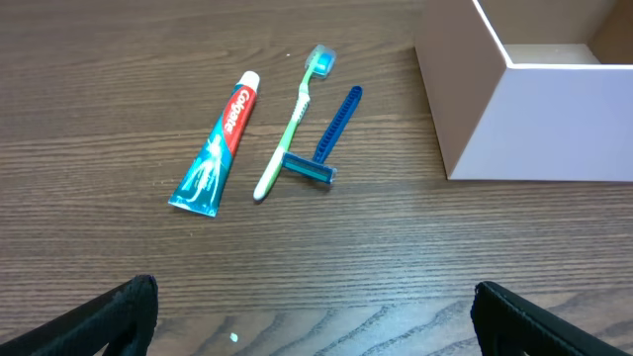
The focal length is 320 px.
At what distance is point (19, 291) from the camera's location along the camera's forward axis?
20.4cm

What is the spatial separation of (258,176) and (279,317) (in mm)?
108

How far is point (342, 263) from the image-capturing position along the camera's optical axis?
211 mm

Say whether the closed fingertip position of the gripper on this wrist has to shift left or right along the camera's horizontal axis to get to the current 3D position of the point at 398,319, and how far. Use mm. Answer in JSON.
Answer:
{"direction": "right", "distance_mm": 48}

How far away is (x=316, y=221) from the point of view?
23.0 cm

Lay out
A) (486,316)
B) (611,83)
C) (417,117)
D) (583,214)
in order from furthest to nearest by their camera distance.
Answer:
(417,117) > (583,214) > (611,83) > (486,316)

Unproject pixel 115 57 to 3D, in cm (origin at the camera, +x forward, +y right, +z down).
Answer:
(35.3, -22.5, -13.4)

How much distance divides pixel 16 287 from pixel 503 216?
0.33m

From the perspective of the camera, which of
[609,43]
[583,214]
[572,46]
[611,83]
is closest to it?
[611,83]

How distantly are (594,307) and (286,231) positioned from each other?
0.643ft

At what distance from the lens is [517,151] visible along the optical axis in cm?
21.8

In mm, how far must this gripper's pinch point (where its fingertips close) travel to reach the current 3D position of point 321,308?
109

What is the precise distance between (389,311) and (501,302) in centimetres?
12.2

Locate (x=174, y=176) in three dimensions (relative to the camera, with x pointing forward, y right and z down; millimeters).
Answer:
(256, -115, -2)

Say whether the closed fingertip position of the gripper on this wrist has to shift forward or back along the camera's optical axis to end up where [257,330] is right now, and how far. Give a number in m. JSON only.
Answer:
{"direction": "forward", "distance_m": 0.092}

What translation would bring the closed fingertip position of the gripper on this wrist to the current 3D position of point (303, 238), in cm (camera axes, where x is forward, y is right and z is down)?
(12.6, -1.0, 0.8)

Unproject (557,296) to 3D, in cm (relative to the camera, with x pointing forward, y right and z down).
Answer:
(19.6, 14.7, 7.2)

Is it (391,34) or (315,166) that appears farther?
(391,34)

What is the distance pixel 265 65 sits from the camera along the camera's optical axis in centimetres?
33.8

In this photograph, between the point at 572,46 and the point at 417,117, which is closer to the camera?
the point at 417,117

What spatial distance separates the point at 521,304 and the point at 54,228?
11.19 inches

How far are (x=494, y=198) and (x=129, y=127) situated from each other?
313 millimetres

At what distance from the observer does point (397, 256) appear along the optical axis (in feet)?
0.70

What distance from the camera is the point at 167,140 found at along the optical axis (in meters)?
0.28

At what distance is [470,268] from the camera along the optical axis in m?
0.21

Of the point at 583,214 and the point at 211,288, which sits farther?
the point at 583,214

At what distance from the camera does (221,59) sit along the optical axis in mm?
346
